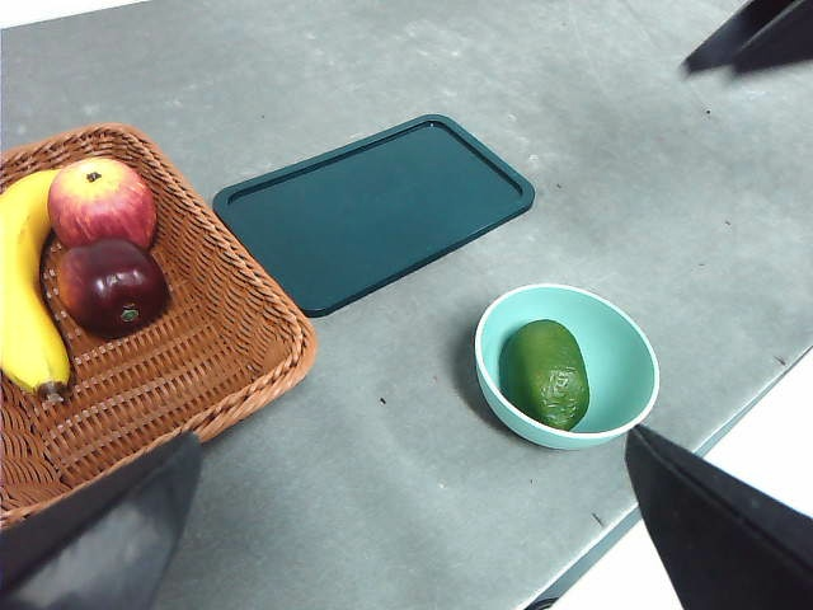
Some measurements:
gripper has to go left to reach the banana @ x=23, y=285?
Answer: Yes
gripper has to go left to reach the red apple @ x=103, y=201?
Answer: Yes
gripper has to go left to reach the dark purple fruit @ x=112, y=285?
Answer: Yes
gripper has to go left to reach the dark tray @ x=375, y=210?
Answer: Yes
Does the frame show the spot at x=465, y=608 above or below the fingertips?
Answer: Below
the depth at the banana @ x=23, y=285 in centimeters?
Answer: 37.7 centimetres
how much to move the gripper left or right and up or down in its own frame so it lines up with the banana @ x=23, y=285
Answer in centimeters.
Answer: Left: 25.6 centimetres / down: 4.9 centimetres
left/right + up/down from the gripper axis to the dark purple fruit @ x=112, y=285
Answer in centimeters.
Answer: Left: 19.3 centimetres / down: 4.5 centimetres
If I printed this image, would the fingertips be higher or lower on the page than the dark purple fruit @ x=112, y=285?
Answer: Lower
